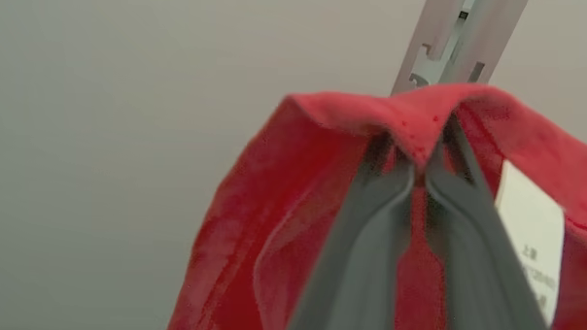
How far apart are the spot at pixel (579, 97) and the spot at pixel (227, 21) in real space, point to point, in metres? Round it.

The distance is about 0.30 metres.

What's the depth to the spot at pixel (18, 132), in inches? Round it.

The spot at pixel (18, 132) sits about 16 inches away.

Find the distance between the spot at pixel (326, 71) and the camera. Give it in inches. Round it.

I'd say 15 inches.

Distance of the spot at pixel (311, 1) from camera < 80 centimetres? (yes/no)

yes

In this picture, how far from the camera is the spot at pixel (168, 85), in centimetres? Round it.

Approximately 39 centimetres.

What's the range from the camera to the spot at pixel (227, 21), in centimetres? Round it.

Close to 35 centimetres.

